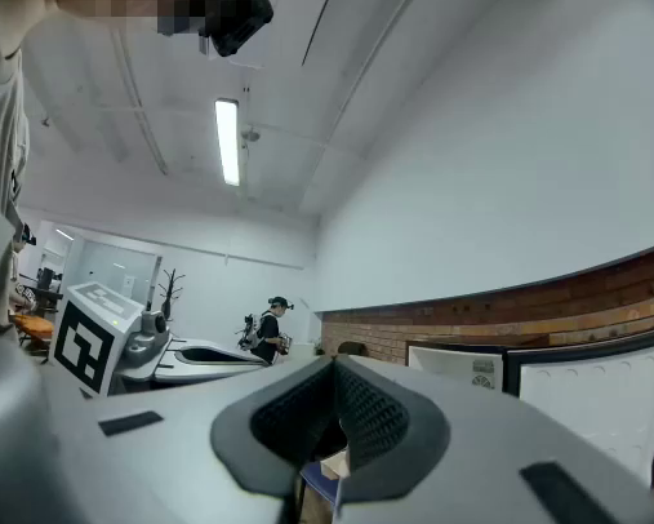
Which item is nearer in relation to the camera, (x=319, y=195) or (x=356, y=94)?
(x=356, y=94)

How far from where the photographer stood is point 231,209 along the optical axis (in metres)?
2.921

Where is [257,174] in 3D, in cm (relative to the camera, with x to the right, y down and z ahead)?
(-97.0, -119.9, 247.8)

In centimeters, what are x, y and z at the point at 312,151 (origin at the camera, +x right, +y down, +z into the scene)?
(-17.0, -126.9, 205.3)

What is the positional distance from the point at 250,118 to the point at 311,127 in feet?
2.043

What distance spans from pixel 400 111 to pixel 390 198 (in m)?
0.813

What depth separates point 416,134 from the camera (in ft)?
3.732

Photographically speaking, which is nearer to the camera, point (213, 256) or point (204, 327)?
point (204, 327)

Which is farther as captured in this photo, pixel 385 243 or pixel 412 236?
pixel 385 243

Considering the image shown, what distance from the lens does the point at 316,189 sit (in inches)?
101.40

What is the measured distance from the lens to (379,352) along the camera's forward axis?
4.735 ft

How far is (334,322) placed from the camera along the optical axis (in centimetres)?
238.8

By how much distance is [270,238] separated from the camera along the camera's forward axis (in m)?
3.032

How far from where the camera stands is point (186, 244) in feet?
8.428

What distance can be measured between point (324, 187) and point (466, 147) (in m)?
1.985

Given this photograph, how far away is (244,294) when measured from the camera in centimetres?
270.0

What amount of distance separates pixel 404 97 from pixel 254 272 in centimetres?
280.0

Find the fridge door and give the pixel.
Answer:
(588,405)
